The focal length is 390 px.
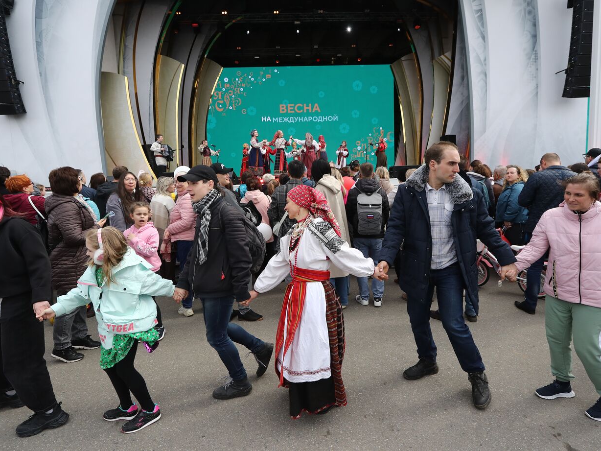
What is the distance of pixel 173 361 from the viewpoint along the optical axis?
3.57m

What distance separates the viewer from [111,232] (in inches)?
95.7

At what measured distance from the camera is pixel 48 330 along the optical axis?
4.43 meters

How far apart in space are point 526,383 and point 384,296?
2271 millimetres

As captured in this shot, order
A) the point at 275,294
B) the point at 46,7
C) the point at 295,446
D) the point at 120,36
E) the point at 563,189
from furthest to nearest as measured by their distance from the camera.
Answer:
the point at 120,36 → the point at 46,7 → the point at 275,294 → the point at 563,189 → the point at 295,446

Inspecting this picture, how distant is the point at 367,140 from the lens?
19.5 metres

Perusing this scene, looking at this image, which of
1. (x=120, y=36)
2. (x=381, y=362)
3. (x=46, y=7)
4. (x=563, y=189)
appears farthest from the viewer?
(x=120, y=36)

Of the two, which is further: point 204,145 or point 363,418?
point 204,145

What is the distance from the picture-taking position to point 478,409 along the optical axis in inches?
106

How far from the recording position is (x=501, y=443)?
2341 millimetres

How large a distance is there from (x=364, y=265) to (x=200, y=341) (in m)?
2.16

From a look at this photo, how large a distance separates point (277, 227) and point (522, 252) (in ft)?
7.99

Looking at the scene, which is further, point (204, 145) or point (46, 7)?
point (204, 145)

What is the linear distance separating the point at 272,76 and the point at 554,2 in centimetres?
1199

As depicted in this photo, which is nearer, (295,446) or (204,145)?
(295,446)

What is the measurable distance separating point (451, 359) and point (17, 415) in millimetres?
3377

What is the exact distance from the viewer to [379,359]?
11.3ft

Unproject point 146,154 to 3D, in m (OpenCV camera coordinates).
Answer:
(-5.69, -2.60, 14.55)

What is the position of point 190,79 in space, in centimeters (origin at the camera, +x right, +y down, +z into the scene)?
(-522, -695, 1870)

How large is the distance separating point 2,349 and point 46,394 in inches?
16.7

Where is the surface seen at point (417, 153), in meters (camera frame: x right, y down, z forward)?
(5.72, -3.52, 19.25)

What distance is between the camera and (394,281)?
230 inches

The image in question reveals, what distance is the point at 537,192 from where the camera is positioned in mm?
4341
